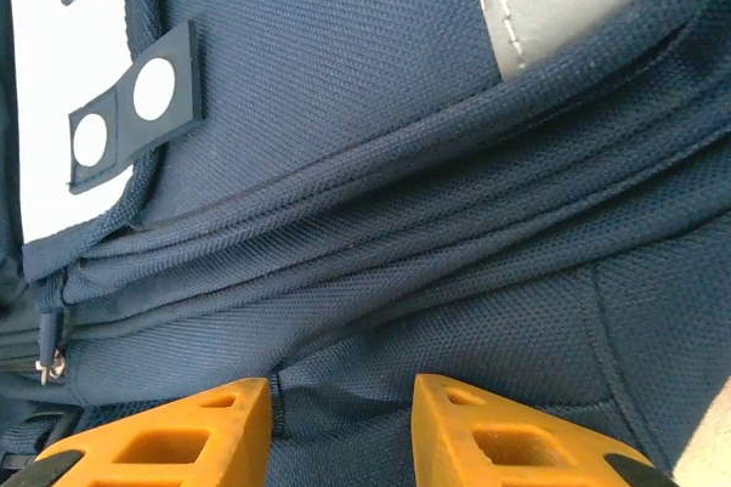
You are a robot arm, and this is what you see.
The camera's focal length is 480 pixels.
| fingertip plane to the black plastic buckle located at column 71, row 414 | 1.6in. |
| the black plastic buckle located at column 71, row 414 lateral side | Left. |
